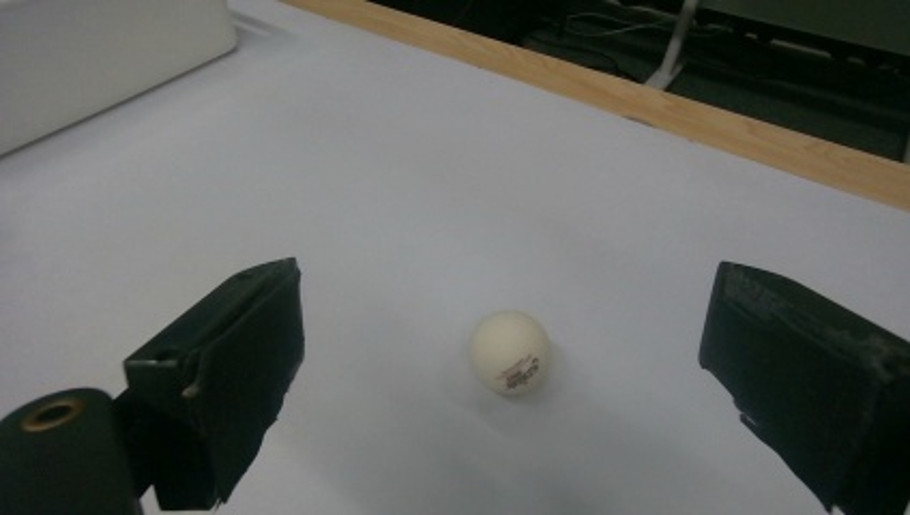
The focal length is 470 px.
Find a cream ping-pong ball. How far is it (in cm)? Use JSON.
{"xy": [509, 340], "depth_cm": 21.5}
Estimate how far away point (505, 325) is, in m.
0.22
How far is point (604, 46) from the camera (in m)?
1.79
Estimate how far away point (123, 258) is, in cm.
29.0
